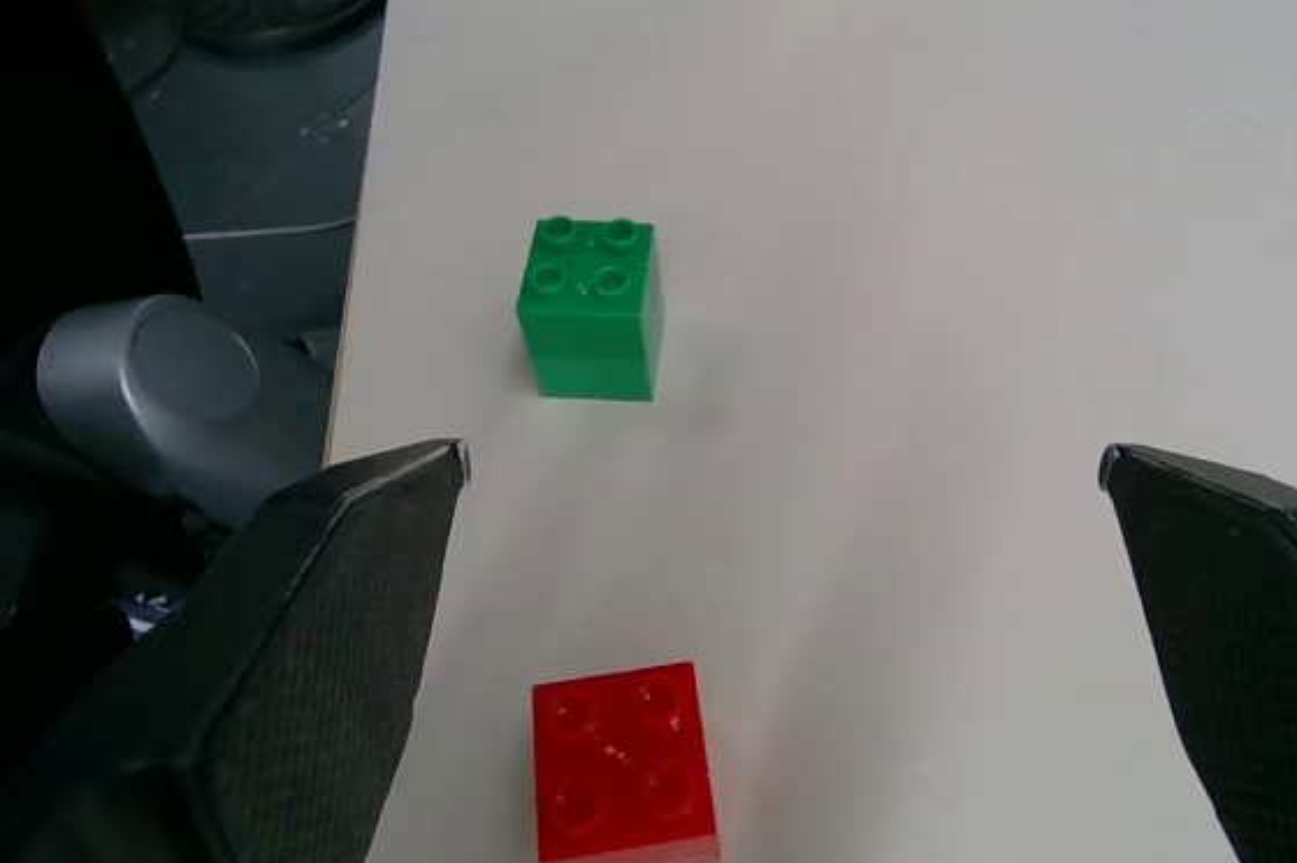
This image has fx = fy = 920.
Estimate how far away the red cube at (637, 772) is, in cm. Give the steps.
Actual size ≈ 3.0 cm
Edge pixels: (536, 787), (706, 763)
Apparent size = sqrt((706 - 536)^2 + (787 - 763)^2) = 172 px
Depth = focal length * actual size / apparent size = 920 * 3.0 / 172 = 16.0 cm
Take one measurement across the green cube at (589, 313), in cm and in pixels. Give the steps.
Actual size ≈ 4.5 cm
Edge pixels: (586, 398), (594, 221)
Apparent size = sqrt((594 - 586)^2 + (398 - 221)^2) = 177 px
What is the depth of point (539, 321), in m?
0.215
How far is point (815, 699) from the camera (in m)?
0.195
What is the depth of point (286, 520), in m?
0.072
